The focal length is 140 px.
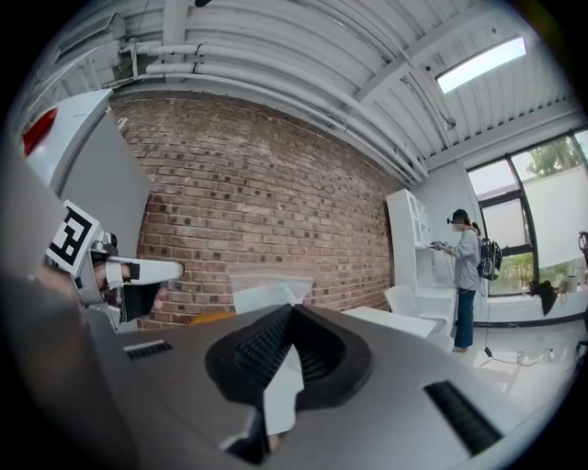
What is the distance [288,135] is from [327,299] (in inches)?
55.24

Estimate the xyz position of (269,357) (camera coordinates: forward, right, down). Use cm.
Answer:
(7.8, -1.7, 8.4)

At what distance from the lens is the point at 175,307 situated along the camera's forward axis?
21.80 inches

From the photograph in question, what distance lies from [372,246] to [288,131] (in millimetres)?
1372

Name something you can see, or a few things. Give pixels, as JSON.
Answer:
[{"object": "small clear plastic pouch", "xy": [264, 294]}]

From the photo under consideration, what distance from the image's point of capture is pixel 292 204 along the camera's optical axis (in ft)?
3.171

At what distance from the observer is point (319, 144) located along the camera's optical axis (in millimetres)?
1218

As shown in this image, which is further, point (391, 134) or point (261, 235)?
point (391, 134)

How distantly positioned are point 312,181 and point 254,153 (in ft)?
1.627

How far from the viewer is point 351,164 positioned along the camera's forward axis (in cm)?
138.9

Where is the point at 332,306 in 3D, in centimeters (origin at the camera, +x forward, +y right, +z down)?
(98.7, 28.7, 53.2)

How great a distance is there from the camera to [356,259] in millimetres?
1175

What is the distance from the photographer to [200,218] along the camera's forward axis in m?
0.692

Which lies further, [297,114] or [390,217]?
[390,217]

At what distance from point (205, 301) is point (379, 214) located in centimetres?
181.5

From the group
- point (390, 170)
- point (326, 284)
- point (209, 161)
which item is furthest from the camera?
point (390, 170)

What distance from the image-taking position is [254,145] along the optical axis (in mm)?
908

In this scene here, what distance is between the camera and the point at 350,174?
1342 mm
